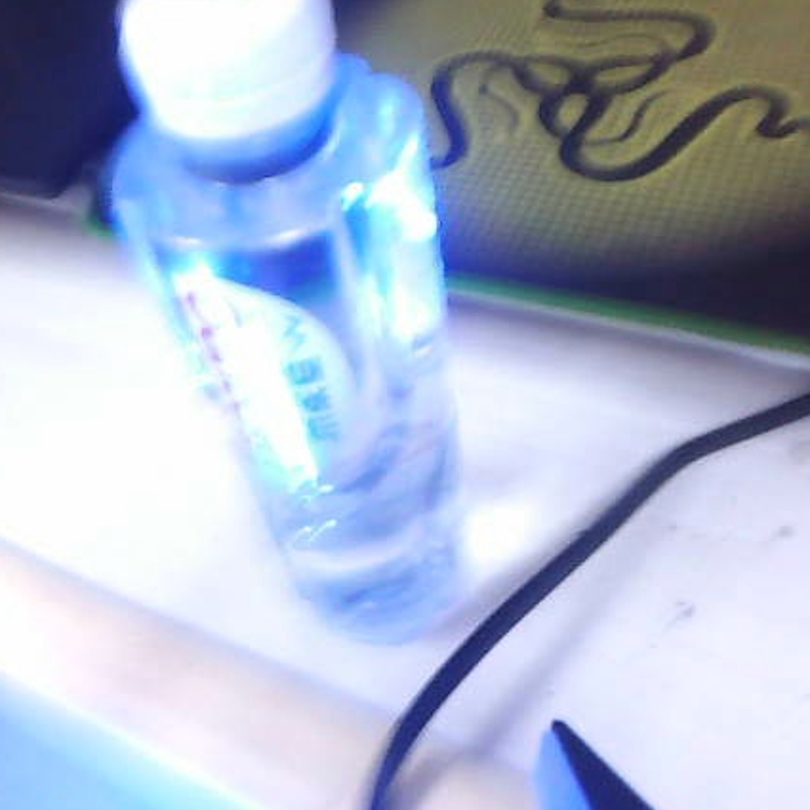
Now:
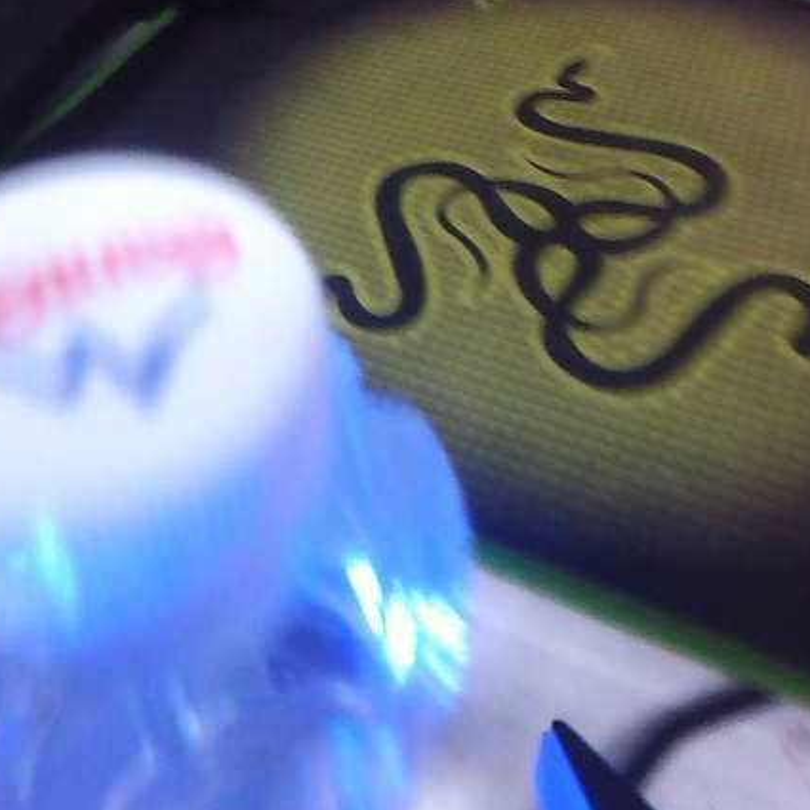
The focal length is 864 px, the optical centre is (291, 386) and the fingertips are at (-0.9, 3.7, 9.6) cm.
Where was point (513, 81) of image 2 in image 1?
out of view
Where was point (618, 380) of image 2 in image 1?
[617, 174]
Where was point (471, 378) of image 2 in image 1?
[503, 187]
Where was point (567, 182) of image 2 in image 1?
[583, 49]
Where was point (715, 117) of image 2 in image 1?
out of view
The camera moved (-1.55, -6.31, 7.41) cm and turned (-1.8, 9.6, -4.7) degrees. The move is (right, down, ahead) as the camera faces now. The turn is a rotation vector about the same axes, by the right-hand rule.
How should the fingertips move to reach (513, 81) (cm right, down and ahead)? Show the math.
Match in image 1: out of view, so can't triangulate
Depth ≈ 25.9 cm
Right of the camera = (x − centre x) × depth / focal length = (513 − 291) × 25.9 / 864 = 6.7 cm
Down from the camera = (y − centre y) × depth / focal length = (81 − 386) × 25.9 / 864 = -9.1 cm
From the fingertips = (right, down, depth) − fingertips = (6.7, -9.1, 25.9) − (-0.9, 3.7, 9.6) = (7.6, -12.8, 16.3) cm
Between the fingers? no
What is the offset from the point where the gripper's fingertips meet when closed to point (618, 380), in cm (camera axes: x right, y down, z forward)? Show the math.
Match in image 1: (617, 174)
Lens distortion: small
Without the rotation = (617, 174) rotated by (1.8, -9.6, 4.7) degrees = (478, 177)
Parallax in y = 177 − 380 = -203 px
Pixels from centre = 177 − 386 = -209 px
Depth = (focal length × move down − pixels from centre × move ahead) / parallax = (864 × (-6.31) − (-209) × 7.41) / (-203) = (-5451.84 − (-1548.69)) / (-203) = -3903.15 / (-203) = 19.2 cm
Right of the camera = (x − centre x) × depth / focal length = (618 − 291) × 19.2 / 864 = 7.3 cm
Down from the camera = (y − centre y) × depth / focal length = (380 − 386) × 19.2 / 864 = -0.1 cm
From the fingertips = (right, down, depth) − fingertips = (7.3, -0.1, 19.2) − (-0.9, 3.7, 9.6) = (8.2, -3.8, 9.6) cm
Between the fingers? no
